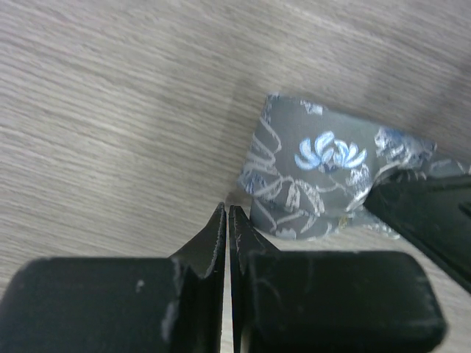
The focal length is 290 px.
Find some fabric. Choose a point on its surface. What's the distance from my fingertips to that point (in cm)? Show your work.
Where the fingertips would meet: pixel (229, 213), depth ≈ 14.9 cm
Fabric: pixel (316, 159), depth ≈ 12.2 cm
Forward = object depth - fingertip depth = 12.2 - 14.9 = -2.7 cm
Right of the fingertips ≈ 3.7 cm
Down from the fingertips ≈ -2.6 cm
Straight-line distance = sqrt(forward^2 + right^2 + down^2) = sqrt((-2.7)^2 + 3.7^2 + (-2.6)^2) = 5.3 cm
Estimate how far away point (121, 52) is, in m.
0.137
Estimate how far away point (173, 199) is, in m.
0.153
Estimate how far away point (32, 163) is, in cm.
14.6
